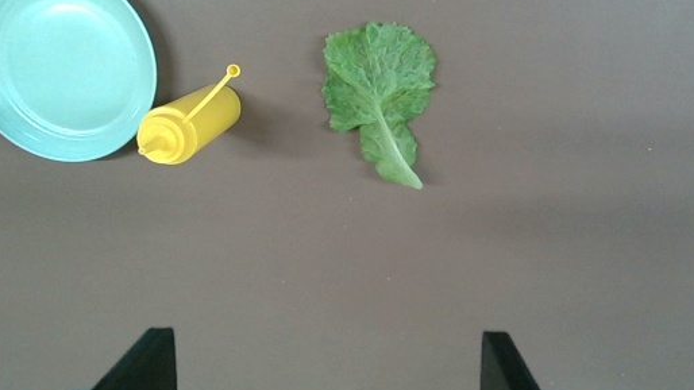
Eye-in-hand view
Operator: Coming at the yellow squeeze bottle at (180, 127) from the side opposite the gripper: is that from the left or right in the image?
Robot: left
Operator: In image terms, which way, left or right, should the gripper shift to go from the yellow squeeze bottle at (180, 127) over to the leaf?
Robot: right
